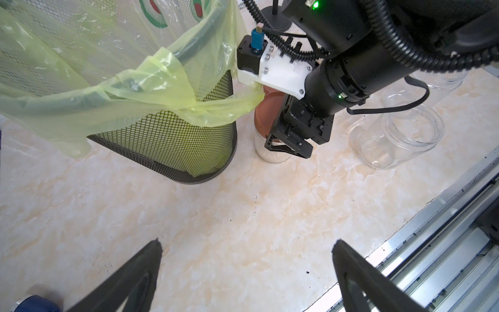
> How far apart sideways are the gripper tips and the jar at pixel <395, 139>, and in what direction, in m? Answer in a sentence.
The side offset from the fingertips to the jar at pixel <395, 139> works out to 0.235 metres to the right.
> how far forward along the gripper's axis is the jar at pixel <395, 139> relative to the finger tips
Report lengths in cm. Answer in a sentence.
The along-axis distance from the fingertips to the jar at pixel <395, 139> works out to 19.2 centimetres.
